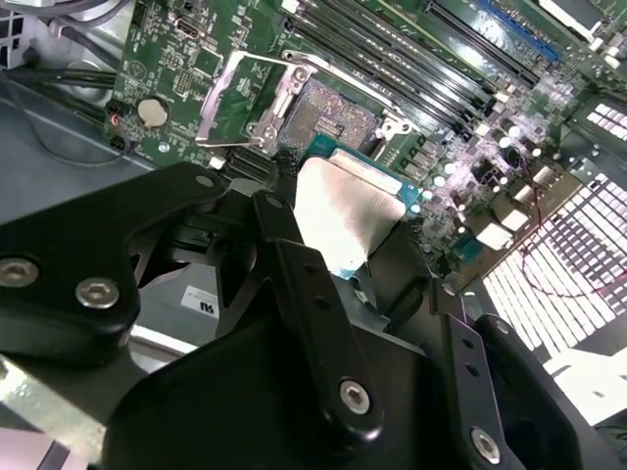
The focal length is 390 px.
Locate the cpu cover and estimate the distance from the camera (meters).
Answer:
[250,98], 0.268 meters

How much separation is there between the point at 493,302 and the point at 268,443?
0.899 ft

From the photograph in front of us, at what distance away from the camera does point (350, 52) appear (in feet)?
0.814

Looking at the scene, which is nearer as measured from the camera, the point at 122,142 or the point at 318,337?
the point at 318,337

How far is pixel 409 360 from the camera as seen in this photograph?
87mm

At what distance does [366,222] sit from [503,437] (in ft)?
0.299

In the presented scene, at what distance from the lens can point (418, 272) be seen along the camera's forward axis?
0.127 meters

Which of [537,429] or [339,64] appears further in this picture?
[339,64]

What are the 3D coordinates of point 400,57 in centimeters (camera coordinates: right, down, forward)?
(5.7, -11.3, 24.8)

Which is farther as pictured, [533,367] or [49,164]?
[49,164]

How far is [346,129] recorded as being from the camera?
276 mm

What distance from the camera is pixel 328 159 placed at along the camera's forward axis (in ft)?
0.448

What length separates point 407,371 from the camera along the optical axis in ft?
0.272

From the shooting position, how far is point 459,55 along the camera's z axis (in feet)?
0.803

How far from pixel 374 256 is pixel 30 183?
207 millimetres

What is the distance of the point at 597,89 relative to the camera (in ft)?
0.833

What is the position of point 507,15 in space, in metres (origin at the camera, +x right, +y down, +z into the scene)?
(0.112, -0.124, 0.219)

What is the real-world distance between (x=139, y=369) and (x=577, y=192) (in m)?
0.294
